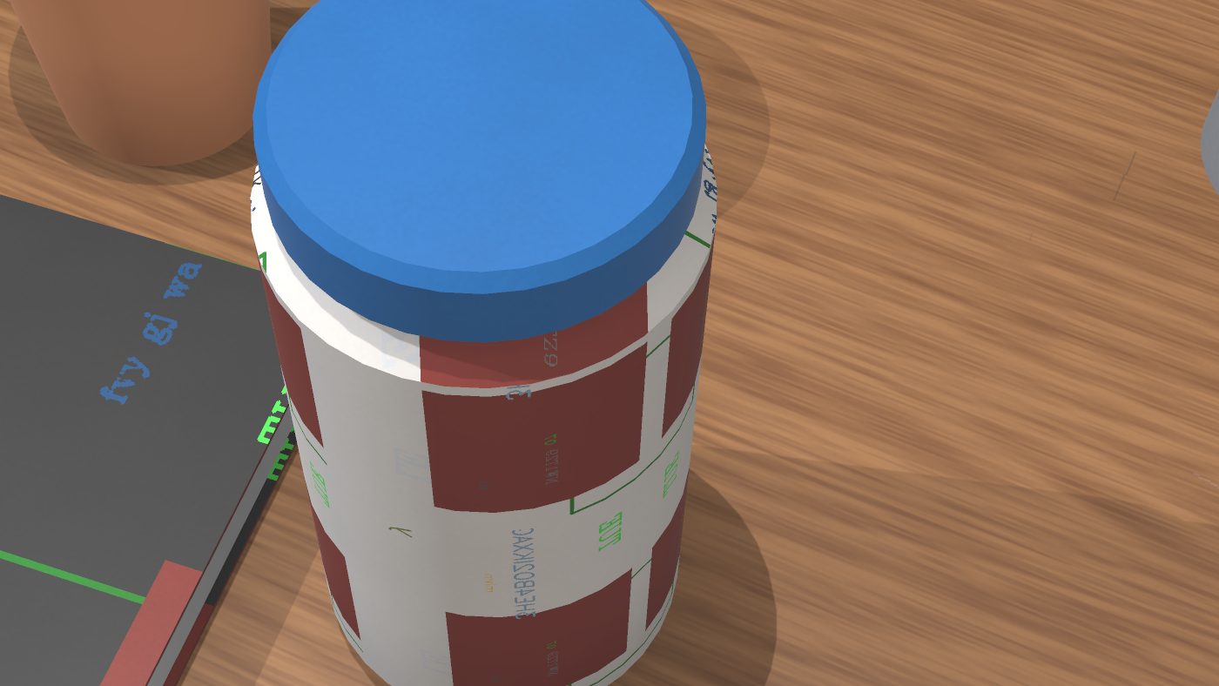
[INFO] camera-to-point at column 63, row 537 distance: 36.1 centimeters
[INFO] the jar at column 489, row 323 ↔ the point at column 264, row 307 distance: 14.8 centimeters
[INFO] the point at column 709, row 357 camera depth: 40.5 centimeters
